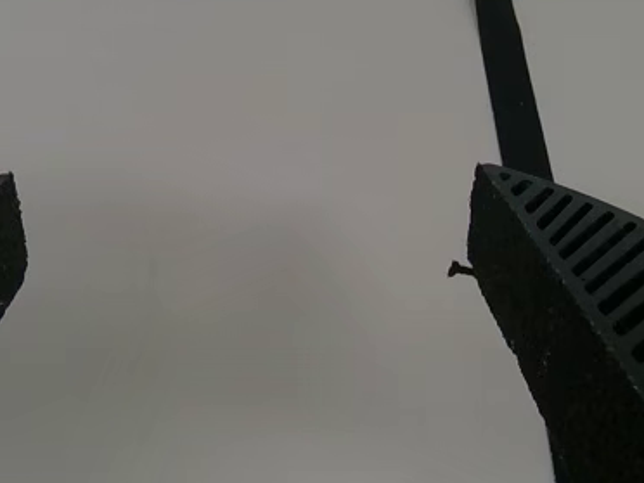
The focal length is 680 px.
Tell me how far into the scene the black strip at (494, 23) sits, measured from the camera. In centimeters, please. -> Depth: 40.3 centimeters.
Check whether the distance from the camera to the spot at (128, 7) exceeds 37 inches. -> no
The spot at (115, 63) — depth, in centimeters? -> Estimated at 37.4 centimeters.
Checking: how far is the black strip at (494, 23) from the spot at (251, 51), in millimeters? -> Best guess: 146 millimeters.
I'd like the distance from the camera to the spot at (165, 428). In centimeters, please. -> That's 26.7 centimeters.
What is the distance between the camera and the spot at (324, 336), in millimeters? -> Roughly 291 millimeters from the viewpoint.
